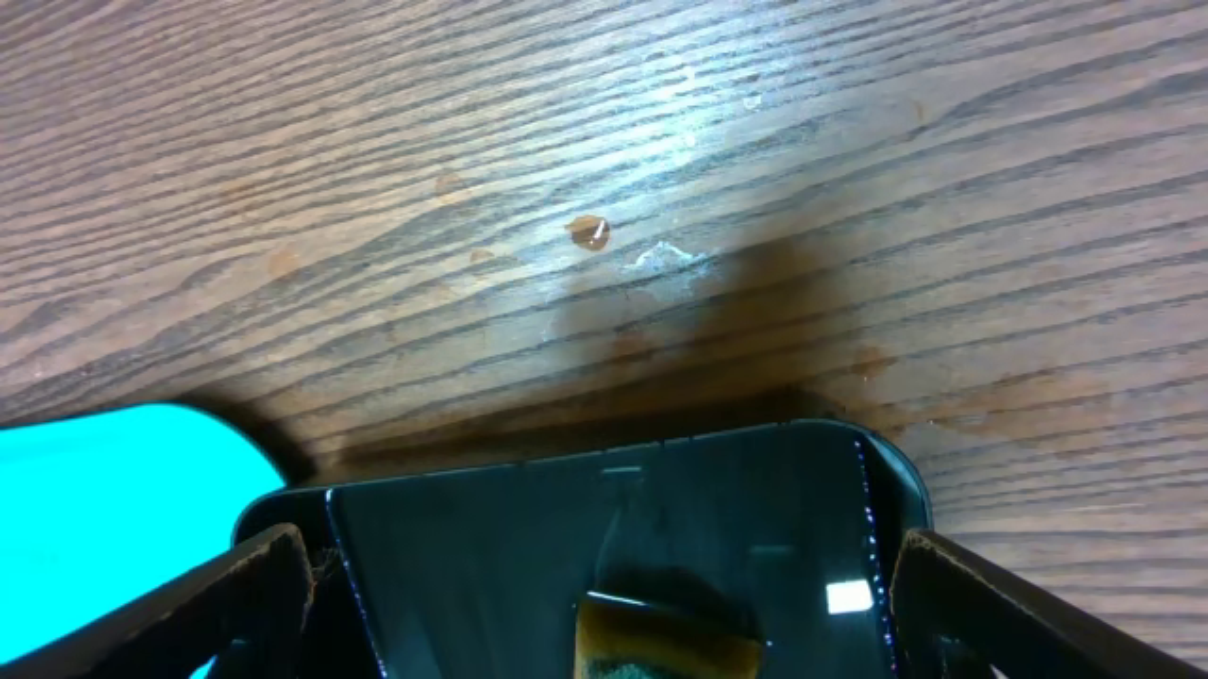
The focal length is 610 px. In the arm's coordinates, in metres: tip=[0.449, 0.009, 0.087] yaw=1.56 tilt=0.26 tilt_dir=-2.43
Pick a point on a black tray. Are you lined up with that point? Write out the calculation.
Black tray: pixel (474, 568)
Spot straight below the gripper: (653, 383)
Error right in the picture ~ -0.058 m
Error up in the picture ~ -0.068 m
Picture right, in the arm's axes = (cos(yaw), sin(yaw)) = (cos(1.56), sin(1.56)) = (0.011, 1.000)
Picture up, in the arm's axes = (-sin(yaw), cos(yaw)) = (-1.000, 0.011)
Move = error right * picture right + error up * picture up = -0.058 * (0.011, 1.000) + (-0.068) * (-1.000, 0.011) = (0.067, -0.059) m
New position = tip + move = (0.449, 0.009) + (0.067, -0.059) = (0.516, -0.050) m
Distance to move = sqrt(0.067**2 + (-0.059)**2) = 0.089 m
Lined up (within 0.02 m)? 0.089 >= 0.02, so no
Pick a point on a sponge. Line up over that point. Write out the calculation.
Sponge: pixel (671, 644)
Spot straight below the gripper: (653, 383)
Error right in the picture ~ 0.009 m
Error up in the picture ~ -0.074 m
Picture right, in the arm's axes = (cos(yaw), sin(yaw)) = (cos(1.56), sin(1.56)) = (0.011, 1.000)
Picture up, in the arm's axes = (-sin(yaw), cos(yaw)) = (-1.000, 0.011)
Move = error right * picture right + error up * picture up = 0.009 * (0.011, 1.000) + (-0.074) * (-1.000, 0.011) = (0.074, 0.008) m
New position = tip + move = (0.449, 0.009) + (0.074, 0.008) = (0.523, 0.017) m
Distance to move = sqrt(0.074**2 + 0.008**2) = 0.074 m
Lined up to begin with (within 0.02 m)? 0.074 >= 0.02, so no
